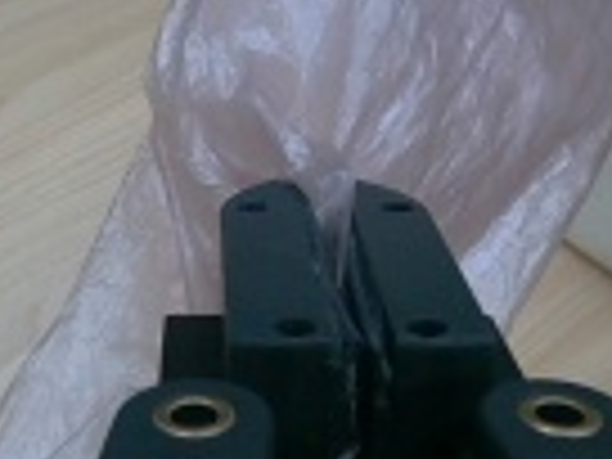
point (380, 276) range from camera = 10 centimetres
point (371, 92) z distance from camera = 15 centimetres
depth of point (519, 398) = 8 centimetres
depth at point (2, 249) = 33 centimetres
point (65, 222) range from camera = 34 centimetres
